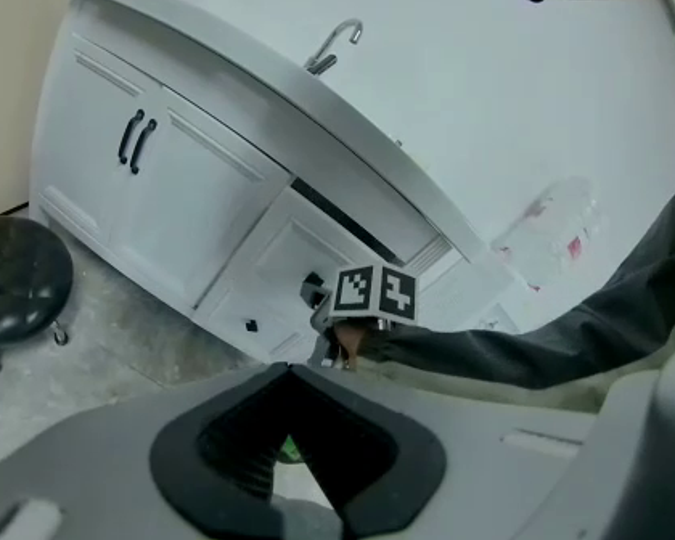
**Question:** How far away does pixel (211,240) sit from the point where this was shot? (in m) A rough figure will do.
**Answer:** Approximately 0.46 m.

**Question:** Tell me: pixel (354,63) or the white sink cabinet near (174,188), which is nearer the camera?
**Answer:** The white sink cabinet near (174,188).

**Question:** In the actual world, the white sink cabinet near (174,188) is how far from pixel (169,73)? (in m) A rough figure will do.
**Answer:** Approximately 0.22 m.

**Question:** Tell me how far it is between pixel (315,196) and pixel (354,63). (in m) A rough figure will do.
**Answer:** Approximately 0.57 m.

**Question:** Work out how far pixel (315,196) is from the camera's viewpoint. (in m) A rough figure will do.
**Answer:** Approximately 0.43 m.

**Question:** Along the optical axis, what's the offset from pixel (169,73) to pixel (81,291)? (in m) A rough figure will do.
**Answer:** Approximately 0.21 m.

